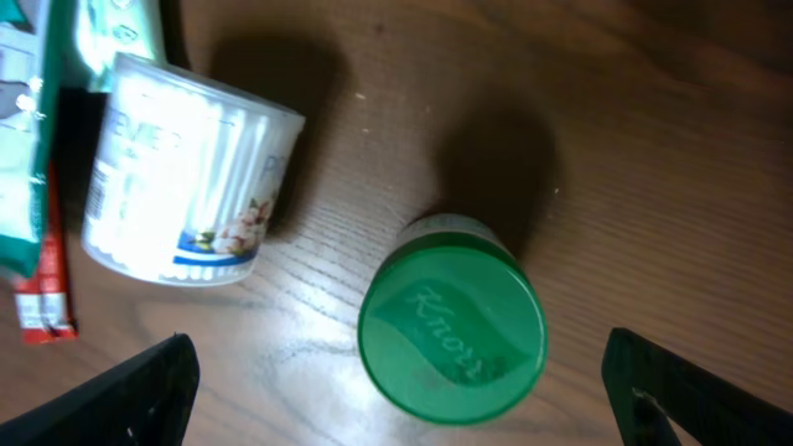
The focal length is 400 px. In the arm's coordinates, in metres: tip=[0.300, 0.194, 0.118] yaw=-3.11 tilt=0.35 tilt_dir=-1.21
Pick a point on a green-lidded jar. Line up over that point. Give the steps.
Green-lidded jar: pixel (452, 330)
Where the gripper would land: (407, 312)
Gap right in the image ≈ 0.015 m
Gap up in the image ≈ -0.005 m
Image right, in the arm's axes = (cos(yaw), sin(yaw)) = (cos(-3.11), sin(-3.11)) = (-1.000, -0.032)
Image up, in the arm's axes = (-sin(yaw), cos(yaw)) = (0.032, -1.000)
Move = gap right × image right + gap up × image up = 0.015 × (-1.000, -0.032) + (-0.005) × (0.032, -1.000) = (-0.015, 0.005) m
New position = tip + move = (0.300, 0.194) + (-0.015, 0.005) = (0.285, 0.199) m
Length of the move = √((-0.015)² + 0.005²) = 0.016 m
Lined up before moving (within 0.02 m)? 0.016 < 0.02, so yes
